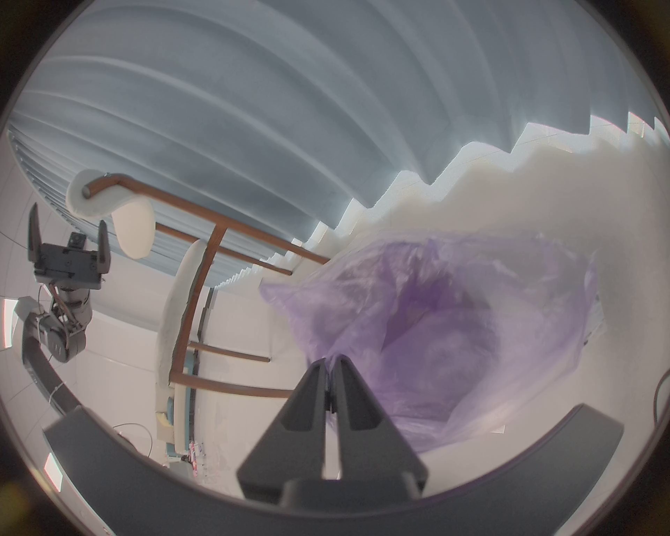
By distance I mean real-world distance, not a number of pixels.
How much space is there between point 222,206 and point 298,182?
36.9 centimetres

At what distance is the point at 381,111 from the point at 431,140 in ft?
0.48

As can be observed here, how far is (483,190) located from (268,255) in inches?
40.72

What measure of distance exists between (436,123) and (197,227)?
1.05 m

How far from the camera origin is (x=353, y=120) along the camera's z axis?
364 mm

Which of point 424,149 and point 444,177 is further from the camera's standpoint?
point 444,177

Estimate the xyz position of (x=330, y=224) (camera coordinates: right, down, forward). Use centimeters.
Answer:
(-1.3, -16.1, 64.6)

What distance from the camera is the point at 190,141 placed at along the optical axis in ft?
1.10

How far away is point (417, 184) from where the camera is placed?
1.580 feet

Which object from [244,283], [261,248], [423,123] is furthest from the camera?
[244,283]

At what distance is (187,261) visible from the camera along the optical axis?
33.6 centimetres

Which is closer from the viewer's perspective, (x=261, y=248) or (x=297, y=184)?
(x=297, y=184)

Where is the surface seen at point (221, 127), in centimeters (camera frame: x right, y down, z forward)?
(-29.8, -37.2, 35.4)

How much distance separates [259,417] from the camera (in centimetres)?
70.1

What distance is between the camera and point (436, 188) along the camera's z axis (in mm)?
430

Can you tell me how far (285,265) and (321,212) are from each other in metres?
0.42

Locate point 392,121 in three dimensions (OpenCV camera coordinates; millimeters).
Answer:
(112, -285, 282)

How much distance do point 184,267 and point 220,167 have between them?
38.4 cm

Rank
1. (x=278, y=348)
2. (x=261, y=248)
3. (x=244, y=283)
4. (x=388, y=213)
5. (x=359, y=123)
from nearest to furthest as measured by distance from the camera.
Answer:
1. (x=359, y=123)
2. (x=388, y=213)
3. (x=278, y=348)
4. (x=261, y=248)
5. (x=244, y=283)

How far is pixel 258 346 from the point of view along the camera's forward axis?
3.054 feet

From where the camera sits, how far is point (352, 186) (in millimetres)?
475

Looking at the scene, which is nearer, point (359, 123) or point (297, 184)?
point (359, 123)

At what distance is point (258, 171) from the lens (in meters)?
0.46
